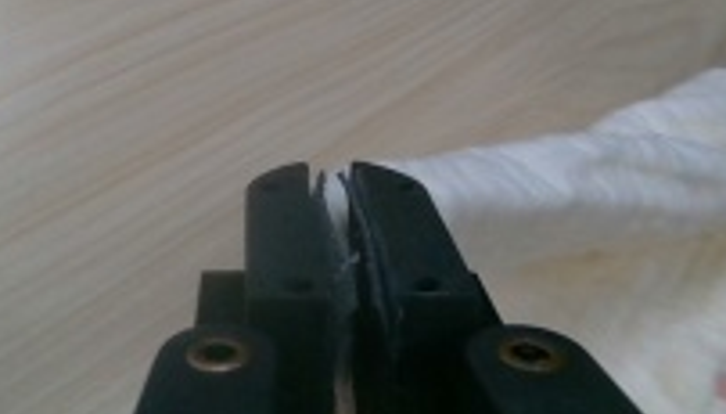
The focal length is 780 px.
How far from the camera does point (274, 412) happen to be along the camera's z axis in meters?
0.07

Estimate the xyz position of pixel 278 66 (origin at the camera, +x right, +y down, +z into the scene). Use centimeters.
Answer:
(-3.1, -5.1, 27.8)

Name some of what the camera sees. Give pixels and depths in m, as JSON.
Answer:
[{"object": "cloth", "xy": [612, 181], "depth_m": 0.236}]

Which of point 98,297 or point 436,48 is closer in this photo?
point 98,297

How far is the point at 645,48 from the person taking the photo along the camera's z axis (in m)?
0.35

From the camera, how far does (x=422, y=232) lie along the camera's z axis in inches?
3.52

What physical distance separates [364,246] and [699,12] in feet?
1.15

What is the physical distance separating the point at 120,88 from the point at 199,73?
29 millimetres

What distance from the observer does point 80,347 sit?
186 millimetres

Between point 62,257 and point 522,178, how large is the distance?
0.13 m

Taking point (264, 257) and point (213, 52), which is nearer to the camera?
point (264, 257)

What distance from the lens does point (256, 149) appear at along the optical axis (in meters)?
0.25

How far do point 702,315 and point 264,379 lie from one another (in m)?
0.21

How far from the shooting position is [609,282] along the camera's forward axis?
9.74 inches

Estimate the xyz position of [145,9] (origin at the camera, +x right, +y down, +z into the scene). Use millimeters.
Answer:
(-81, -74, 280)

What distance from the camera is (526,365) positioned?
0.07m

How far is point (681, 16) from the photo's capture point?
382 millimetres

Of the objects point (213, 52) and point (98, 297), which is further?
point (213, 52)
